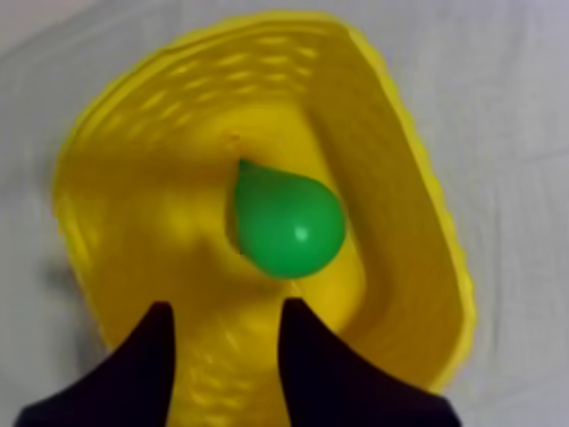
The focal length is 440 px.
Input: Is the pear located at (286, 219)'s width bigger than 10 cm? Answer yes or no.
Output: no
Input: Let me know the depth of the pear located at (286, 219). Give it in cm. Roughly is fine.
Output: 25 cm
